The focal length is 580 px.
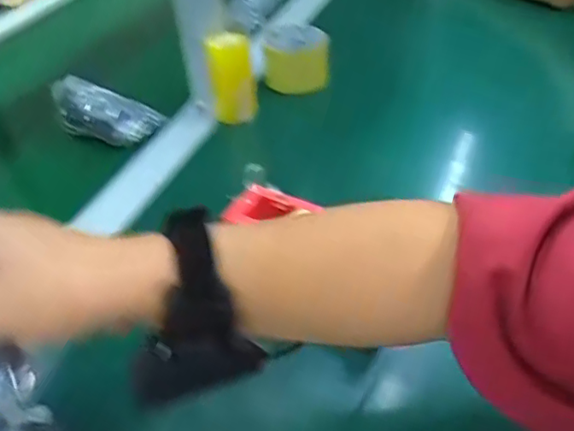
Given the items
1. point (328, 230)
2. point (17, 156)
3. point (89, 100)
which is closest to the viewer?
point (328, 230)

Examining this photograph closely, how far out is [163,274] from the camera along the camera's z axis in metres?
0.268

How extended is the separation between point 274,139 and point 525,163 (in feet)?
1.870

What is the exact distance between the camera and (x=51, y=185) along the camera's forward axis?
102.7cm

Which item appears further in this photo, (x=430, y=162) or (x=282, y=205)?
(x=430, y=162)

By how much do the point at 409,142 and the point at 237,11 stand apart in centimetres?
53.5

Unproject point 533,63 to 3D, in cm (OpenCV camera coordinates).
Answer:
(41.8, -25.7, 97.6)

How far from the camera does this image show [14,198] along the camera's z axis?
103.6 centimetres

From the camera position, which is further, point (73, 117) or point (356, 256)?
point (73, 117)

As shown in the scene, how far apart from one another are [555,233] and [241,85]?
1.583ft

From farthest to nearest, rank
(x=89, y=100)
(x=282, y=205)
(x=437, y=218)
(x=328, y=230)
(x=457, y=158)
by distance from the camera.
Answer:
(x=457, y=158), (x=89, y=100), (x=282, y=205), (x=437, y=218), (x=328, y=230)

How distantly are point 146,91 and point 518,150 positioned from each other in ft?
2.581

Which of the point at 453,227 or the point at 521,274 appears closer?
the point at 521,274

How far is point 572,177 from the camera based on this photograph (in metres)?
1.211

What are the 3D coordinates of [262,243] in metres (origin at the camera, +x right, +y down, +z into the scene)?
(-0.012, 0.014, 0.282)

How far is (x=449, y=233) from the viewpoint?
30.9 centimetres

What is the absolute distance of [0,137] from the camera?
3.230ft

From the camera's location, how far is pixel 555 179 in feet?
4.099

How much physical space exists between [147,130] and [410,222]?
0.451 m

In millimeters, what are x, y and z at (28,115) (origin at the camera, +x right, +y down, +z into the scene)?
(-430, -167, 959)

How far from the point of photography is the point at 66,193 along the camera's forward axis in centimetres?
103.4

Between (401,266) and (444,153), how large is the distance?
1.043m

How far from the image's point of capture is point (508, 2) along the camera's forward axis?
896 millimetres
